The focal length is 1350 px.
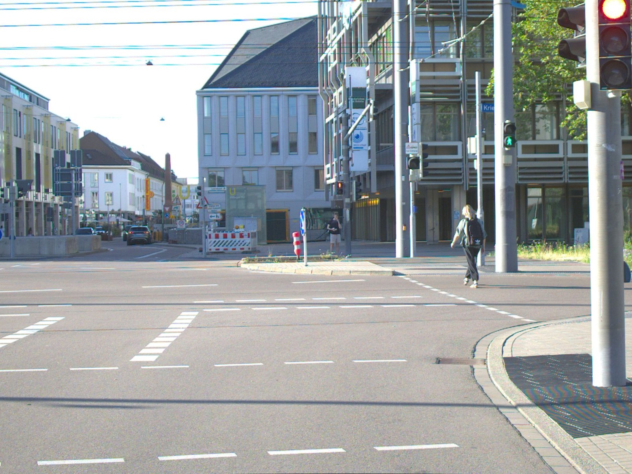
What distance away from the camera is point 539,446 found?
8.78m

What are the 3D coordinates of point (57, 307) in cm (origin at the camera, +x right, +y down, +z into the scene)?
(-404, 110, 2124)

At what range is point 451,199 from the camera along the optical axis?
74.6m

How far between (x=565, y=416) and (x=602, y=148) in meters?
58.8

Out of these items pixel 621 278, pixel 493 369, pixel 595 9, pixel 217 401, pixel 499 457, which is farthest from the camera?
pixel 595 9

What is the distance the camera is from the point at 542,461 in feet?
27.4

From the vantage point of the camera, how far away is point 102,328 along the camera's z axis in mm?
17742

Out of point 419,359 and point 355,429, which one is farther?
point 419,359

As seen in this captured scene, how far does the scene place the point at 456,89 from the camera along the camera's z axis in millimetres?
66558

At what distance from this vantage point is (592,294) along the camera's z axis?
23576 mm

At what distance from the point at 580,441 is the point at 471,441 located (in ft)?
2.34

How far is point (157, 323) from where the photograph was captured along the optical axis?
1838 cm

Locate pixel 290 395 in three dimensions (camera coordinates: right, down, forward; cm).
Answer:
(-21, 130, 1121)

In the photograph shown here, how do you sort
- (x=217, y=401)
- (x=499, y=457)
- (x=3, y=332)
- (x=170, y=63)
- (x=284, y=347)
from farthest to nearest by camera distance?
(x=170, y=63) → (x=3, y=332) → (x=284, y=347) → (x=217, y=401) → (x=499, y=457)

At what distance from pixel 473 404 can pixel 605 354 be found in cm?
365

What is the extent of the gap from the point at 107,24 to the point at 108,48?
314 centimetres

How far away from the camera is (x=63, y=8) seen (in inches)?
1337

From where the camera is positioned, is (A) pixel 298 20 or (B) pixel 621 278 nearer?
(B) pixel 621 278

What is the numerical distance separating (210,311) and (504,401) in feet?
32.5

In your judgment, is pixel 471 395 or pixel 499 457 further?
pixel 471 395

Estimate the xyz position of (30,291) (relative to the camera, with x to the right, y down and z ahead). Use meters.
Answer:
(-5.31, 1.01, 25.27)

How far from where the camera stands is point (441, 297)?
23.2 metres

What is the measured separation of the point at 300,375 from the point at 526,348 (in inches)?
132
